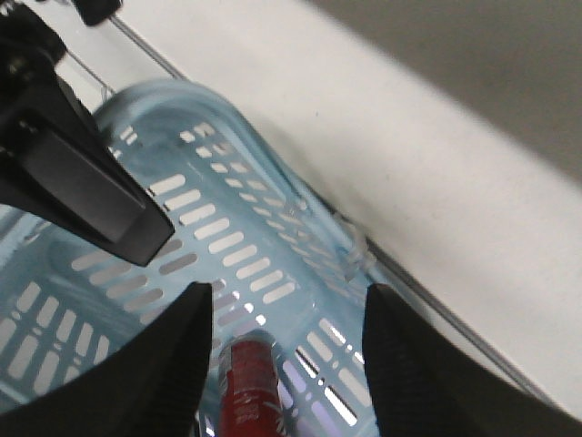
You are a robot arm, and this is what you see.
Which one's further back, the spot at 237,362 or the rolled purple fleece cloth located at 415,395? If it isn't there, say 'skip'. skip
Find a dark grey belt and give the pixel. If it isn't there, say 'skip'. skip
